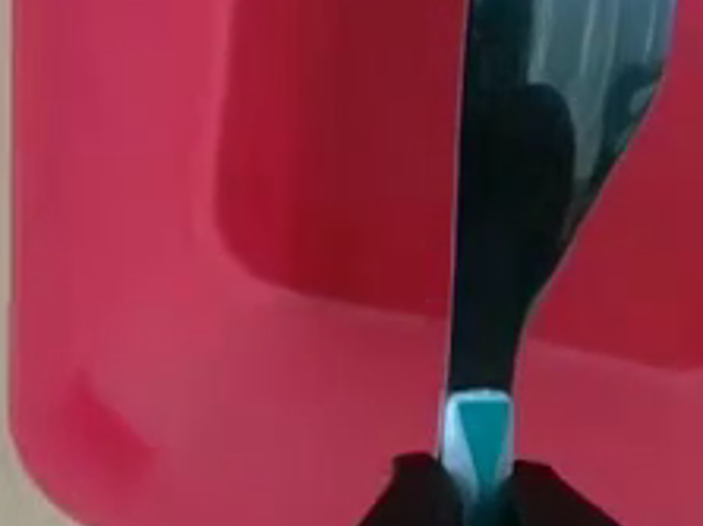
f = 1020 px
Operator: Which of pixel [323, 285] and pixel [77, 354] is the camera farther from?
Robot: pixel [323, 285]
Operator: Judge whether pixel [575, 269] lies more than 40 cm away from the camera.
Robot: no
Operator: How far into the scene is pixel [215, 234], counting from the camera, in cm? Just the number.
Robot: 19.5
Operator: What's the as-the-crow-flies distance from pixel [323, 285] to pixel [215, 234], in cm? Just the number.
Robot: 2.2
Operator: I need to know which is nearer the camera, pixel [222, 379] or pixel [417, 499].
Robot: pixel [417, 499]
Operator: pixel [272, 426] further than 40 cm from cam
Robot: no
